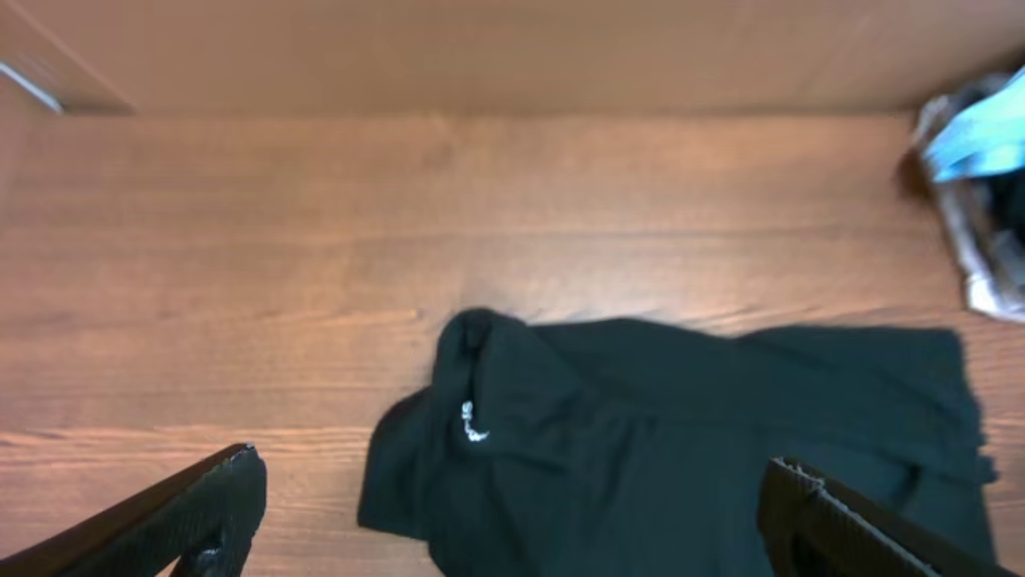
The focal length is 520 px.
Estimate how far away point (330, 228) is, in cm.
58.9
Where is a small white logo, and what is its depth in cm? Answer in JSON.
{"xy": [474, 435], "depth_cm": 45.7}
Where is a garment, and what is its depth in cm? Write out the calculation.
Pixel: (567, 464)
Opposite edges: (372, 443), (980, 443)
Span in the image = 980 - 372 = 608 px
True span ≈ 60.2 cm
Distance from the camera = focal length × true span / span in the image = 520 × 60.2 / 608 = 51.5 cm
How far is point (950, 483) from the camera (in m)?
0.51
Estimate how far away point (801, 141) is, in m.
0.64
